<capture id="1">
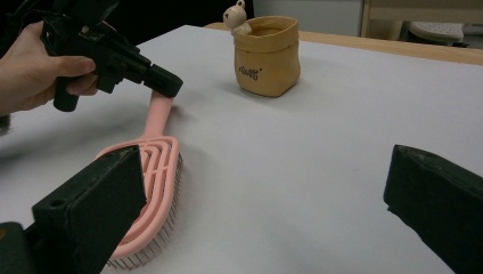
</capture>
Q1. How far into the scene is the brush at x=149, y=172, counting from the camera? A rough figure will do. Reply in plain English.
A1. The brush at x=149, y=172 sits about 0.19 m away.

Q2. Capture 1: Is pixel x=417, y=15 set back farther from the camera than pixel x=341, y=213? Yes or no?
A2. yes

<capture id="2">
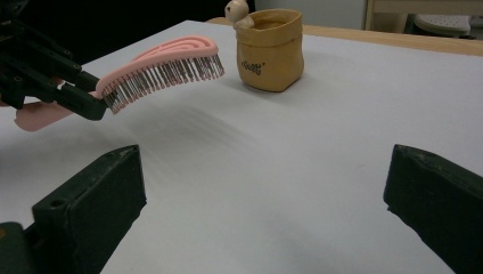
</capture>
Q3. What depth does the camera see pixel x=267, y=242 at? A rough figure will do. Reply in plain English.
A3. It's roughly 0.16 m from the lens.

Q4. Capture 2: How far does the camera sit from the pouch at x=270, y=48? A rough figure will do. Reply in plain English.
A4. The pouch at x=270, y=48 sits about 0.27 m away.

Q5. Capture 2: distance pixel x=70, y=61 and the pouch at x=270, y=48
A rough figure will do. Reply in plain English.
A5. It comes to 0.21 m.

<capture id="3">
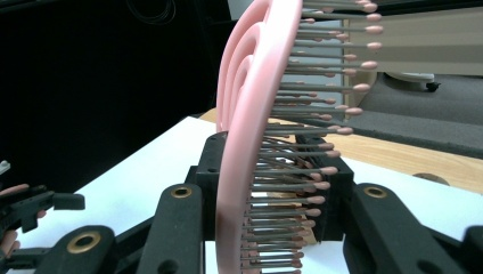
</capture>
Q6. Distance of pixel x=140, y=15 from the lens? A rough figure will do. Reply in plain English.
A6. Looks like 1.33 m.

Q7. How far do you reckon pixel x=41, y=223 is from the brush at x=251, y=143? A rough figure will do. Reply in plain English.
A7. Close to 0.56 m.

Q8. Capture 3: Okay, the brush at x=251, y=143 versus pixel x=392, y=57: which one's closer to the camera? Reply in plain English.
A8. That's the brush at x=251, y=143.

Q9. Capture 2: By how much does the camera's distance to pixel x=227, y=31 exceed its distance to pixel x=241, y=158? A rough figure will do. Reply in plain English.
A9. That's about 0.30 m.

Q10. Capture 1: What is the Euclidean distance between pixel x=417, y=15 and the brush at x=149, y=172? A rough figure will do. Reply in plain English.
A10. approx 1.45 m

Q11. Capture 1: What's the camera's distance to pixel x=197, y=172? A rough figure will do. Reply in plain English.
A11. It's about 0.23 m away.

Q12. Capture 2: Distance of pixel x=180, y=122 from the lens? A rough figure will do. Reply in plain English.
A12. 0.29 m from the camera.

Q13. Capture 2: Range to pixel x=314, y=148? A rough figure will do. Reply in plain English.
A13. I'd estimate 0.22 m.

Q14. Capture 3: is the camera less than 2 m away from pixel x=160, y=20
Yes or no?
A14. yes

